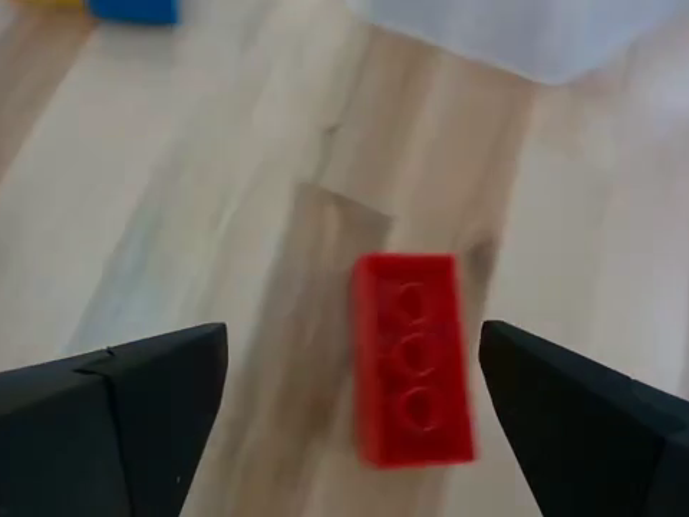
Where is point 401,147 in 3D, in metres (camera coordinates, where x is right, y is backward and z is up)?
(0.023, -0.193, 0.046)

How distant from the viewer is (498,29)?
0.225m

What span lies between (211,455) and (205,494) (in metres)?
0.011

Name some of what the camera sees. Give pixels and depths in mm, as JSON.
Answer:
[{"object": "red block", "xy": [414, 358], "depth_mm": 150}]

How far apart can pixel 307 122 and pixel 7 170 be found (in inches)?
4.29

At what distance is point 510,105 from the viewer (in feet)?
0.701

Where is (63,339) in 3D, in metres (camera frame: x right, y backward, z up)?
(-0.090, -0.142, -0.026)

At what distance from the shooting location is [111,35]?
6.84 inches

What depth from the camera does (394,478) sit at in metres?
0.157

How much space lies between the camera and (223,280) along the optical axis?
16.0 centimetres

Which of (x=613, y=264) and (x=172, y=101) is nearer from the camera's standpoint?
(x=172, y=101)

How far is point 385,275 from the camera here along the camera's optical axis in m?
0.156

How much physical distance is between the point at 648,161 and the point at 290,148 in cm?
16.9

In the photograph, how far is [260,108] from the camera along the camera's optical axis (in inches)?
7.16

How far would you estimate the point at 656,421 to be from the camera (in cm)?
6.4

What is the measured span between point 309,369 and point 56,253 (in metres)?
0.093

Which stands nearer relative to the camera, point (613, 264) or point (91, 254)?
point (91, 254)
